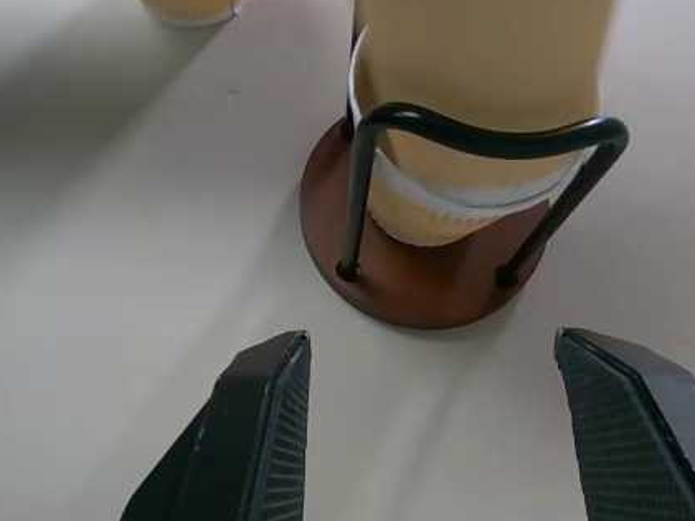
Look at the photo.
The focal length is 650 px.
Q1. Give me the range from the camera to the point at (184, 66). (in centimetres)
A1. Approximately 30.2 centimetres

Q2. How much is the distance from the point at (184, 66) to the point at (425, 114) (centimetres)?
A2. Approximately 19.0 centimetres

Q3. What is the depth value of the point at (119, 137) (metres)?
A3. Approximately 0.286 metres

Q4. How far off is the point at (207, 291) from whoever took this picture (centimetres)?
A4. Approximately 26.5 centimetres

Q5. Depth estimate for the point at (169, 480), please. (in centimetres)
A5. Approximately 6.6 centimetres

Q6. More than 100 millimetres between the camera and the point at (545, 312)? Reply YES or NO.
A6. YES

